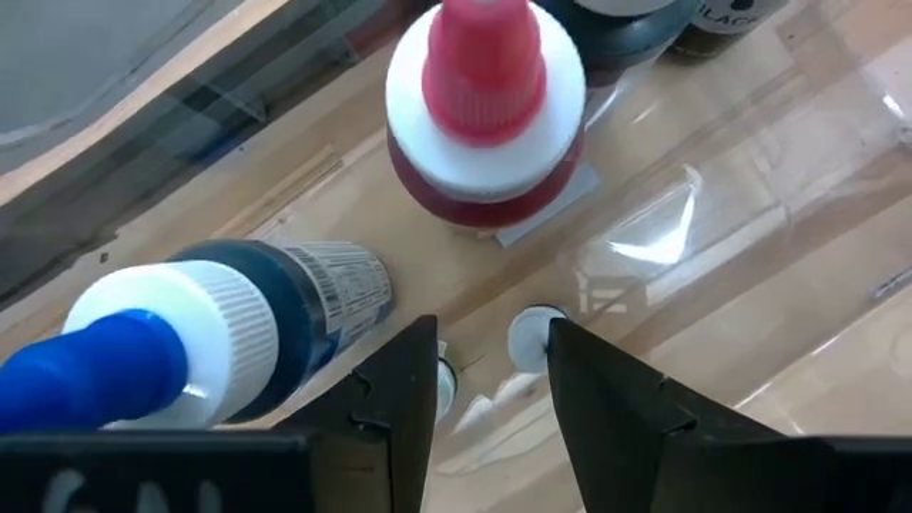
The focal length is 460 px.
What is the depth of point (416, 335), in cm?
9.2
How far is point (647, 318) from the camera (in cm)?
15.6
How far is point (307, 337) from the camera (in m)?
0.085
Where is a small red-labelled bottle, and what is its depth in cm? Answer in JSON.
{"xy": [486, 79], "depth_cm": 5.0}
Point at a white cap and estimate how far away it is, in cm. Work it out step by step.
Location: (530, 327)
Edges: (520, 371), (543, 305)
Apparent span = √((543 - 520)² + (371 - 305)²) = 70 px
Physical span ≈ 2.3 cm
Distance from the camera = focal length · physical span / apparent span = 460 · 2.3 / 70 = 15.1 cm
